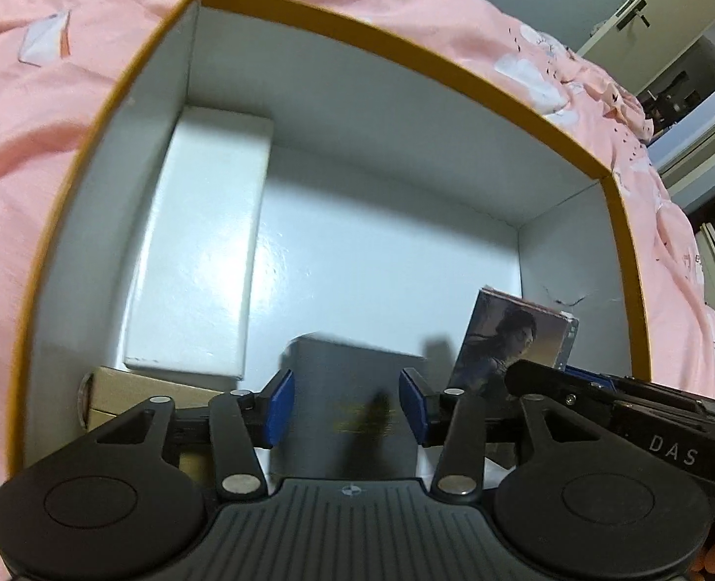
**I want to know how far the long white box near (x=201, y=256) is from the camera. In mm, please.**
approx. 174 millimeters

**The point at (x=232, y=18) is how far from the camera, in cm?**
approx. 14.3 centimeters

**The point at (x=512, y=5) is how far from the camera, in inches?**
approx. 51.9 inches

